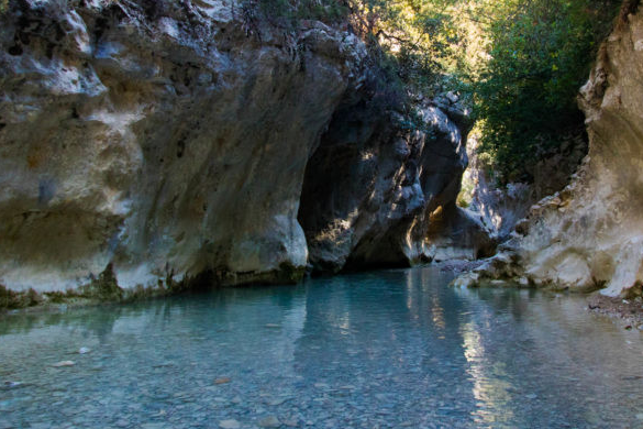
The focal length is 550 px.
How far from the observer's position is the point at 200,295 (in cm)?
1218

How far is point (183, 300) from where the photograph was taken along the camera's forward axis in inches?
435

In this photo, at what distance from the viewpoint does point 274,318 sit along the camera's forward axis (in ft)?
27.3

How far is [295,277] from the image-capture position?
1555 centimetres

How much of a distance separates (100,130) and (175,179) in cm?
228

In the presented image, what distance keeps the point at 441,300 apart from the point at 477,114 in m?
10.6

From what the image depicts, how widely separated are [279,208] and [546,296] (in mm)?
7444

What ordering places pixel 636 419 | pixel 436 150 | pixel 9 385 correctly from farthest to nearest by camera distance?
pixel 436 150, pixel 9 385, pixel 636 419

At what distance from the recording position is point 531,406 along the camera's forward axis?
364cm

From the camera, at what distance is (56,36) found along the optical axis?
8778 millimetres

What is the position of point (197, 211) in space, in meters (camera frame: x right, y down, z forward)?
(-2.70, -0.10, 12.75)

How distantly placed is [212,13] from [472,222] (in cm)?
2434

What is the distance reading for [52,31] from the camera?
28.6 ft

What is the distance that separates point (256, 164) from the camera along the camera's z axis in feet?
45.5

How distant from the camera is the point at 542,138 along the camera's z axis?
1748cm

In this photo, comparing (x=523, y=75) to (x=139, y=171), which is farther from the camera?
(x=523, y=75)

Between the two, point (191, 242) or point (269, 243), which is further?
point (269, 243)

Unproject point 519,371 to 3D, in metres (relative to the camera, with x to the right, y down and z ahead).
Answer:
(1.67, 1.30, 4.62)

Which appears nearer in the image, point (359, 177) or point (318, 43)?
point (318, 43)

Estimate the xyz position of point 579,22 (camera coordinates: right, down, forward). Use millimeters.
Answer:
(6350, -4707, 12638)

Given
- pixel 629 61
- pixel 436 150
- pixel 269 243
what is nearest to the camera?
pixel 629 61

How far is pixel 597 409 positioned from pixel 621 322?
152 inches

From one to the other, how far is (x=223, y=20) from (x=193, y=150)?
8.88 feet
